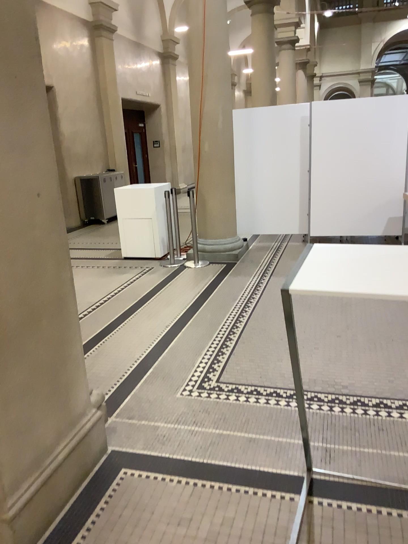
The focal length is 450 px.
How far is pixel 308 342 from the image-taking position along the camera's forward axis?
344 centimetres

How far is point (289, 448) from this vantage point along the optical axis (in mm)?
2279

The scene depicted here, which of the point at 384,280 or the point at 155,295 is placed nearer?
the point at 384,280

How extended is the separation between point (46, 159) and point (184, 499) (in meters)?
1.59

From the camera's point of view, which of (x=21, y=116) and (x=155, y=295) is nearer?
(x=21, y=116)

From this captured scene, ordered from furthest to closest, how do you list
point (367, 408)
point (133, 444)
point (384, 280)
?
point (367, 408), point (133, 444), point (384, 280)

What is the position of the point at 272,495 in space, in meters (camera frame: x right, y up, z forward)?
(0.30, -1.00, 1.98)

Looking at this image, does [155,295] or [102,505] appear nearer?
[102,505]

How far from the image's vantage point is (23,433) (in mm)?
1789

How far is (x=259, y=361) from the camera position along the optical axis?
10.5 feet

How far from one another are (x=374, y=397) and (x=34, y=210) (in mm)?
2146

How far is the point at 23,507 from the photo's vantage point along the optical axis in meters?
1.76

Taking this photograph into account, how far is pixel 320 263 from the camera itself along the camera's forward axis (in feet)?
5.12

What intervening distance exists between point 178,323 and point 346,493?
221 centimetres

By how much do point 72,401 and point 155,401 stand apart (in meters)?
0.77

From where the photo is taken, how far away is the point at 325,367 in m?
3.06

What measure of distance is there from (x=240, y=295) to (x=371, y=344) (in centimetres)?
150

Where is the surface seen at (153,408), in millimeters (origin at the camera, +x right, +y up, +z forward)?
(-302, -855, 2725)

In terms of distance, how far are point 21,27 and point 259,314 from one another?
115 inches

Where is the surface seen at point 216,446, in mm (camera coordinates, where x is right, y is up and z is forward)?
(71, -932, 2338)

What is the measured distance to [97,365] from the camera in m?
3.25

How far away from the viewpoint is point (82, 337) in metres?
3.73

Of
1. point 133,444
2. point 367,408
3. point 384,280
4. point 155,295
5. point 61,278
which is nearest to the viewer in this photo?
point 384,280
